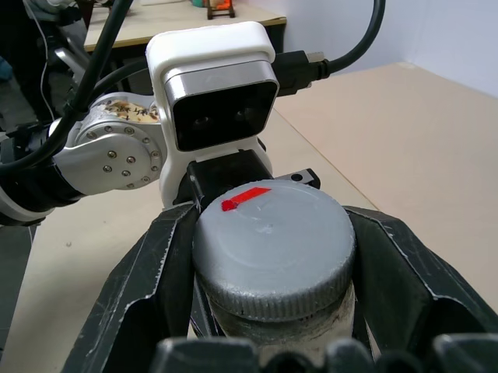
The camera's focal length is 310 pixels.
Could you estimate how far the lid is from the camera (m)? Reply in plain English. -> The lid has a depth from the camera of 0.083m.
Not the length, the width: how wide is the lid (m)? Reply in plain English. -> The real-world width of the lid is close to 0.044m.
